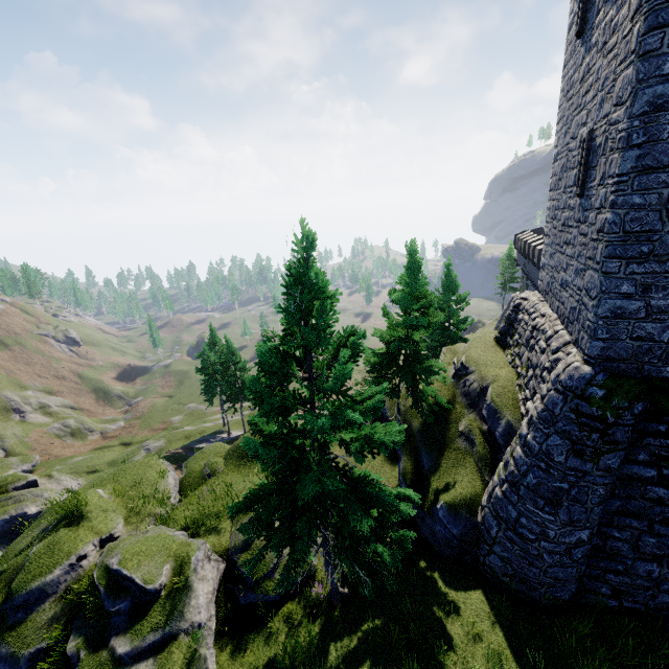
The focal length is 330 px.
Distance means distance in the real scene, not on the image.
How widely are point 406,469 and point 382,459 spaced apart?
3.75 m

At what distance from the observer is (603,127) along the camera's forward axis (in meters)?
9.63

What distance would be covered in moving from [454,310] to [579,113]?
20.6 meters

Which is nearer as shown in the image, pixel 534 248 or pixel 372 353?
pixel 372 353

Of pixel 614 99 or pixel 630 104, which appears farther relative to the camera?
pixel 614 99

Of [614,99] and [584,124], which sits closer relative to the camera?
[614,99]

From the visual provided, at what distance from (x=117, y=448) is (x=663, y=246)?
6569cm

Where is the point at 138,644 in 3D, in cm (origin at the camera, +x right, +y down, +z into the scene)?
(-577, 912, 984)

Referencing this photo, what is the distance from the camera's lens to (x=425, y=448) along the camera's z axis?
16047mm

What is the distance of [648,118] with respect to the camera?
308 inches

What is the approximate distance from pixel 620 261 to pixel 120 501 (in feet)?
71.6

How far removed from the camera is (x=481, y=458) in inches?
563

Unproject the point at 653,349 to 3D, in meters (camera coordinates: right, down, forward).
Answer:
(8.79, 0.42, 9.21)

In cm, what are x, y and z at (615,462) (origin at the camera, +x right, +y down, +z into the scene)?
(800, 365, 954)

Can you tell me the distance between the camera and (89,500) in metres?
15.2

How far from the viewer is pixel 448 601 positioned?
11.3 m

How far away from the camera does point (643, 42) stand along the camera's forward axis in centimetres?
761

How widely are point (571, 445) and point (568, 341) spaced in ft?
12.3

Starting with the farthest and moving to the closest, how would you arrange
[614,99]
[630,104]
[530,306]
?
[530,306], [614,99], [630,104]

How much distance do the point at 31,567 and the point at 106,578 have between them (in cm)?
324

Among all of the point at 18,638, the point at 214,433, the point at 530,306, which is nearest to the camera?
the point at 18,638

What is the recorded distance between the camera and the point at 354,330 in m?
9.49

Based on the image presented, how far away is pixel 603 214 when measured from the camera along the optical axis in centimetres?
930
